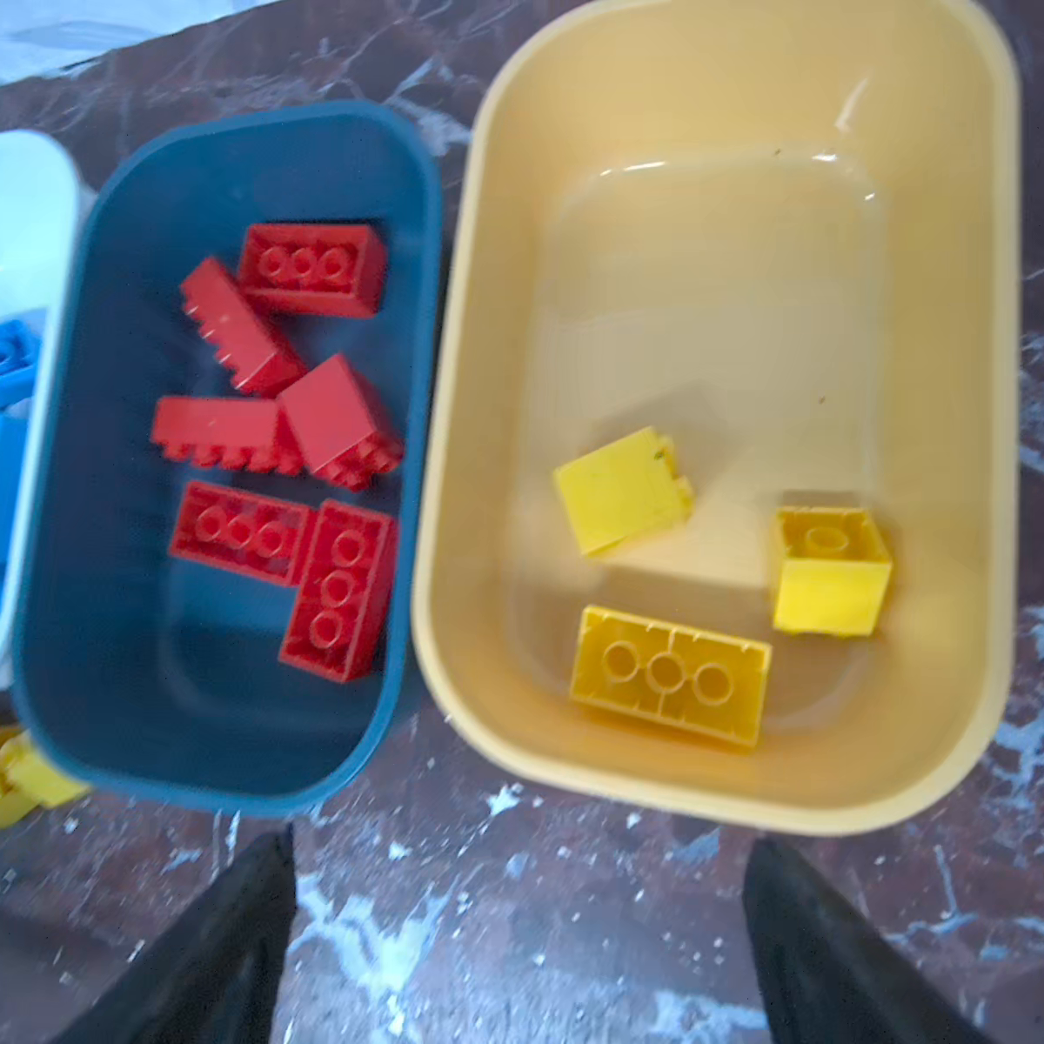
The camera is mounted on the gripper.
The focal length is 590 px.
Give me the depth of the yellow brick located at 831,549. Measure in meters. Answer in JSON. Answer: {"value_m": 0.202}
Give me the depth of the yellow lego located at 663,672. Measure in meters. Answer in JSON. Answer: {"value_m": 0.211}
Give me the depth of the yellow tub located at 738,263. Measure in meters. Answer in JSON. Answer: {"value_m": 0.243}
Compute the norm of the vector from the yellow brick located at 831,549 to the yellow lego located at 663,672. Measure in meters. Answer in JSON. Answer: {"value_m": 0.070}
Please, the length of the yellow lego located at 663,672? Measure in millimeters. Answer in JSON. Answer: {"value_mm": 65}
